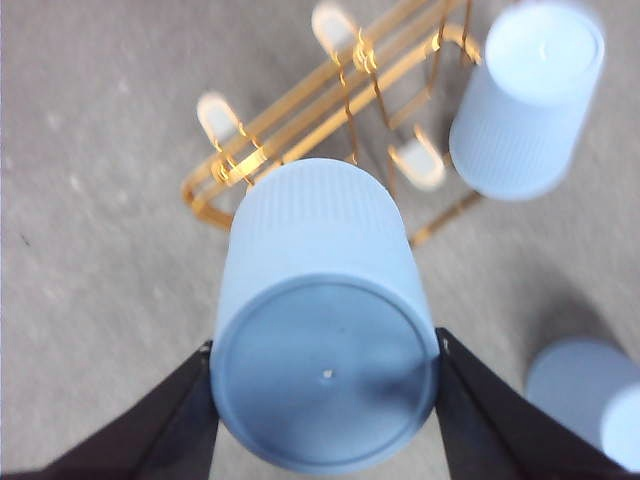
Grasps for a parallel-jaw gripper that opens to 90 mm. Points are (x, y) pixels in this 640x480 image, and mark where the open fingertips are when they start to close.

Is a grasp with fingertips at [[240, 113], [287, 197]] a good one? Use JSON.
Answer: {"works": true}

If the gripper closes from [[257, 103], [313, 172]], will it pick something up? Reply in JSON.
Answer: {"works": true}

